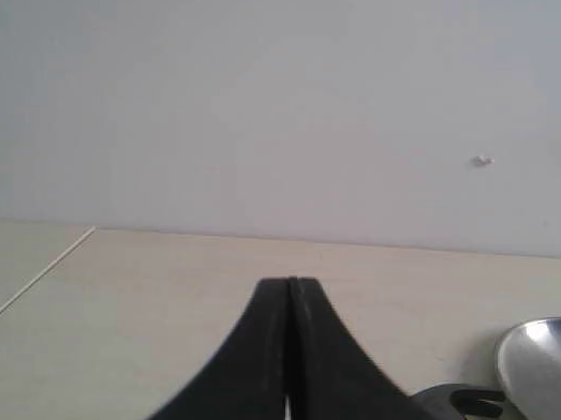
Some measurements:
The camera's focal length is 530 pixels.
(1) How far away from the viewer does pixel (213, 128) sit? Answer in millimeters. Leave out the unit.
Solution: 666
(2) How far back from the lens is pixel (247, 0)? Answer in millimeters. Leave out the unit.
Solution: 596
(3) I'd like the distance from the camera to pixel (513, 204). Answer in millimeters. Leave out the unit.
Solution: 660
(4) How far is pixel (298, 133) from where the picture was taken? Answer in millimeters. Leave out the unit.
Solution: 655
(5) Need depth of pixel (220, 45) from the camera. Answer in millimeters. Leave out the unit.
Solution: 622
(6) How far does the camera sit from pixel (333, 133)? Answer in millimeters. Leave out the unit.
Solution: 650
